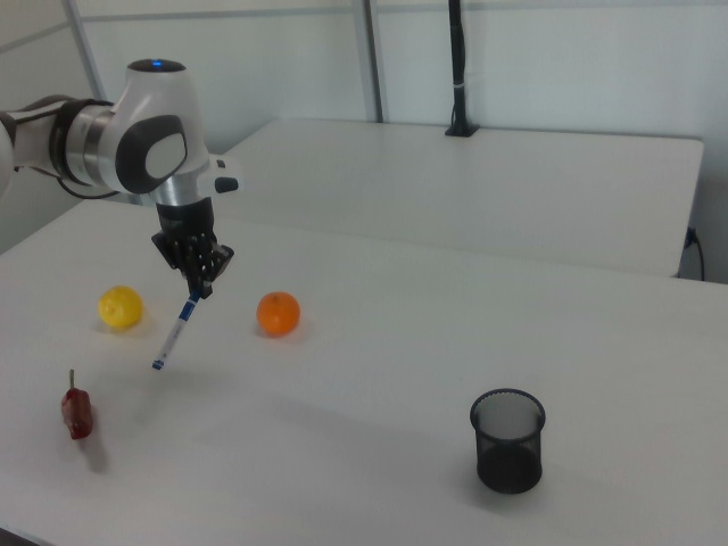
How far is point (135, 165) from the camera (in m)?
0.802
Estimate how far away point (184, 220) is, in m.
0.954
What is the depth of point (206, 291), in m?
1.058
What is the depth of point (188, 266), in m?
1.050
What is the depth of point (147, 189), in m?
0.835
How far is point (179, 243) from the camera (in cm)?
100.6
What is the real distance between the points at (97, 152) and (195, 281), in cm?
31.3
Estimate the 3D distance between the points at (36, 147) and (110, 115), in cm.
9.4
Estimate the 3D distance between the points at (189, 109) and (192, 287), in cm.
30.2
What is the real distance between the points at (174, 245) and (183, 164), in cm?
15.3
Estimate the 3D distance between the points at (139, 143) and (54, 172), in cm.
13.0
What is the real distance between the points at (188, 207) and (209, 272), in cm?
11.3
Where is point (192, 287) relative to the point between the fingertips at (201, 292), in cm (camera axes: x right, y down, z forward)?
-1.2, -0.9, -1.0
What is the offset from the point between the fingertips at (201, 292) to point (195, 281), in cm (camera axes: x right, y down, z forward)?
-0.9, -1.8, -0.8
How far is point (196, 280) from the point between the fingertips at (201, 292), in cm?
2.2
